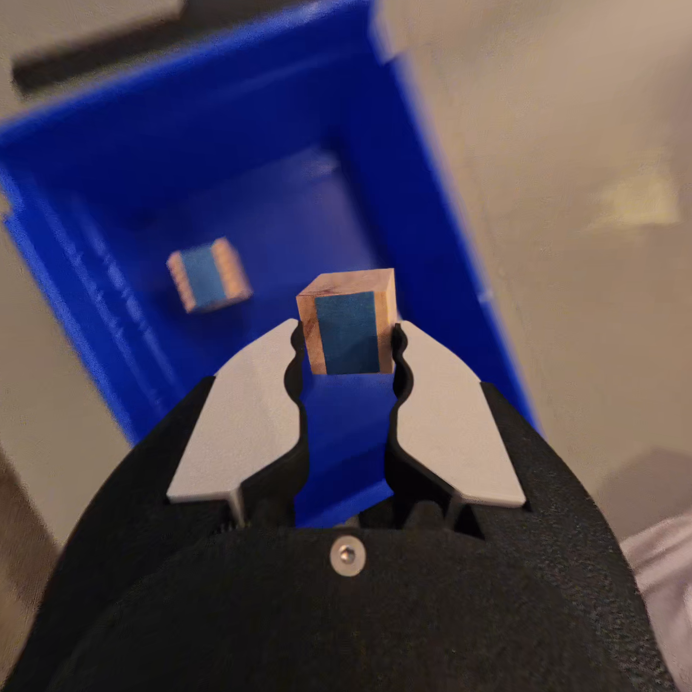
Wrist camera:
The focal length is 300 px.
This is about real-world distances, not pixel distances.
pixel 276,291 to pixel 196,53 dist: 15 centimeters
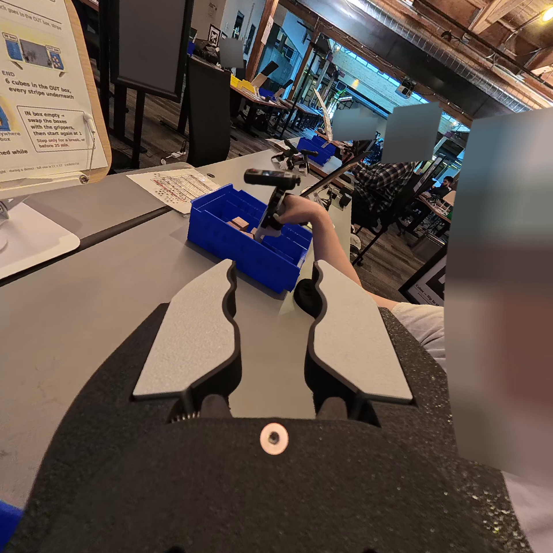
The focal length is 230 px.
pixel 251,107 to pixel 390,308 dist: 517 centimeters
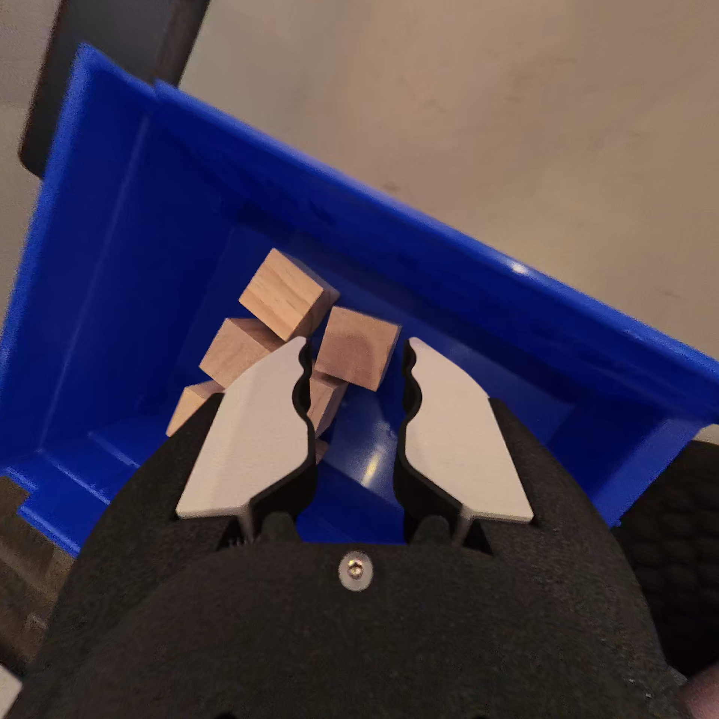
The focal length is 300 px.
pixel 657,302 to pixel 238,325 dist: 24 centimeters
